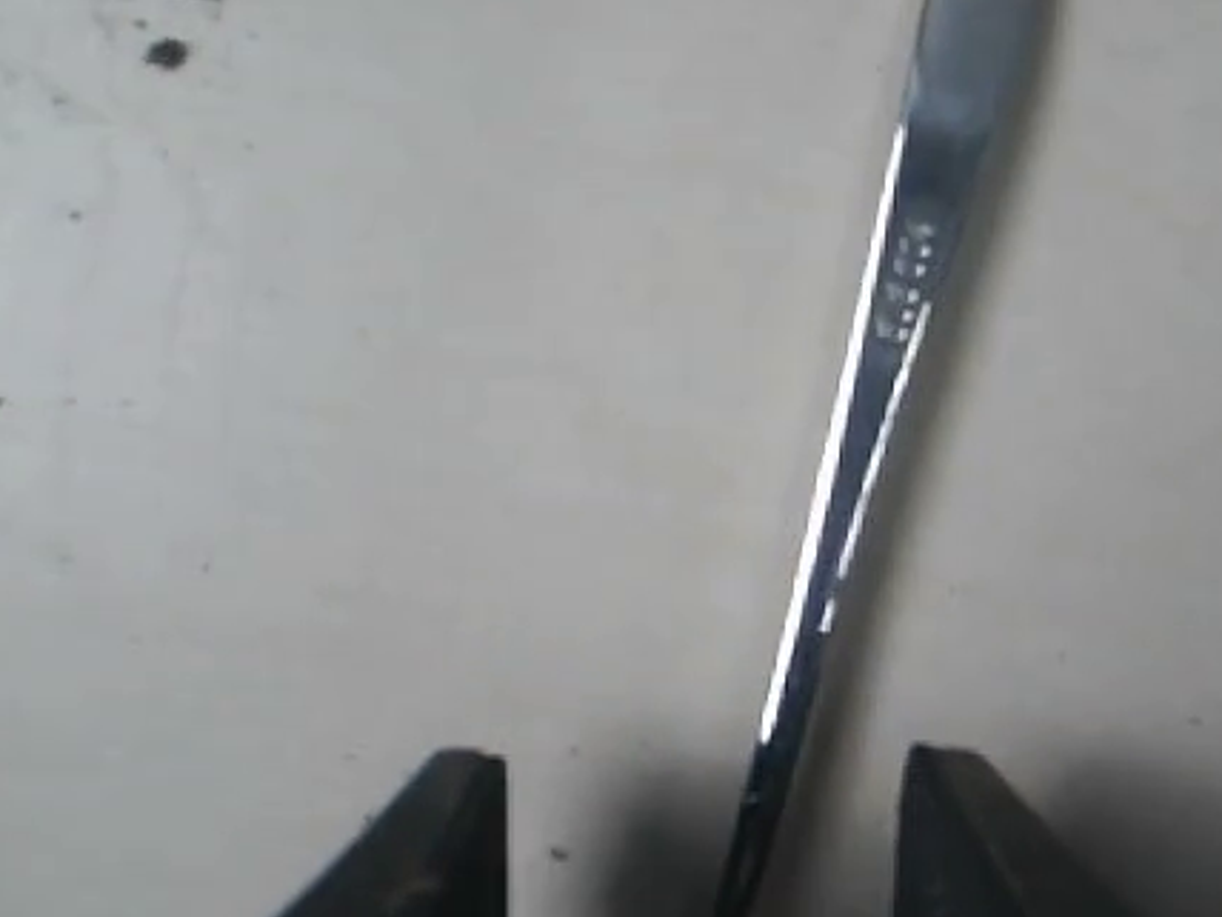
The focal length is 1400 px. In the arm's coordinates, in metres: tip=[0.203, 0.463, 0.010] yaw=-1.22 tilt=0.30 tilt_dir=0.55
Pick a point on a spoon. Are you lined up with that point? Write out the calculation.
Spoon: at (875, 407)
Where the gripper would land: (718, 784)
Offset right in the image ≈ 0.015 m
Offset up in the image ≈ 0.038 m
Image right, in the arm's axes = (cos(yaw), sin(yaw)) = (cos(-1.22), sin(-1.22)) = (0.344, -0.939)
Image up, in the arm's axes = (-sin(yaw), cos(yaw)) = (0.939, 0.344)
Move = offset right * image right + offset up * image up = 0.015 * (0.344, -0.939) + 0.038 * (0.939, 0.344) = (0.041, -0.001) m
Goal = tip + move = (0.203, 0.463) + (0.041, -0.001) = (0.244, 0.462) m
Length of the move = sqrt(0.041^2 + (-0.001)^2) = 0.041 m
Lined up (within 0.02 m)? 0.041 >= 0.02, so no
